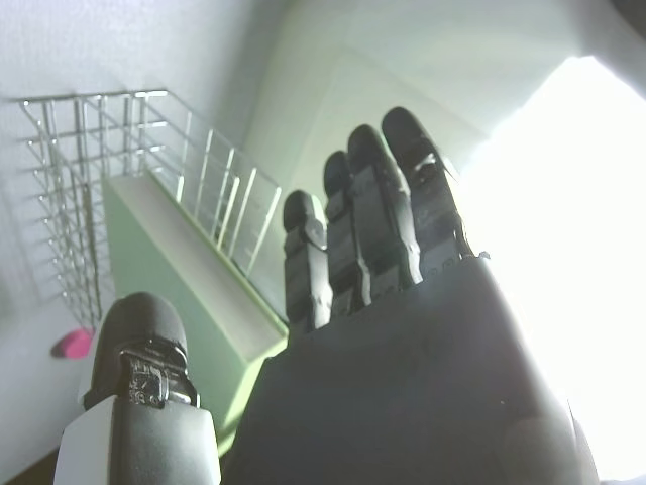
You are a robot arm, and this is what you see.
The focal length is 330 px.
> The spot at [556, 183] is how far from the camera (meters)? Digits only.
0.345
> Which one's further back, the spot at [29, 99] or the spot at [240, 130]?
spot at [240, 130]
> What's the range from the camera to the spot at [31, 104] (meters)? Digits only.
0.223
> How much distance lies between the spot at [556, 183] and the spot at [47, 28], point to point (meters)? Digits only.
0.446
> What's the z-distance of the spot at [47, 28] from the camera (meters)? Digits only.
0.203
> What depth would a depth sensor at the camera report for the spot at [64, 256] (meters)? Digits only.
0.330
> How far apart are the spot at [29, 99] and the spot at [240, 130] in real space, point to point (meters)? Digits only.
0.225
